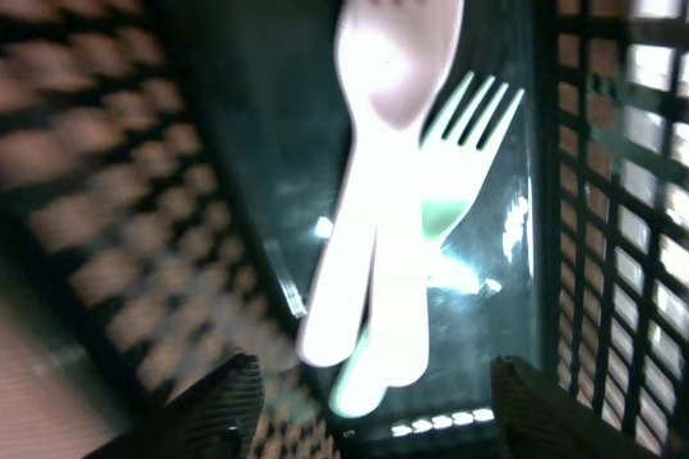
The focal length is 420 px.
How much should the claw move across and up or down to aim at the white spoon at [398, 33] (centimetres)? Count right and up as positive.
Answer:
[0.8, 7.1]
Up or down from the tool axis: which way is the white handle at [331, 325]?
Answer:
down
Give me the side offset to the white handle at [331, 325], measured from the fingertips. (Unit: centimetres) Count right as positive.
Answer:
-1.6
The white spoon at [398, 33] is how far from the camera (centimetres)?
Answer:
11.5
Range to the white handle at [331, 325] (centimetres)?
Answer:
16.8
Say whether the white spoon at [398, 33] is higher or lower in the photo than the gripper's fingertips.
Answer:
higher
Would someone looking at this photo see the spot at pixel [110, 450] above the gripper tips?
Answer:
no
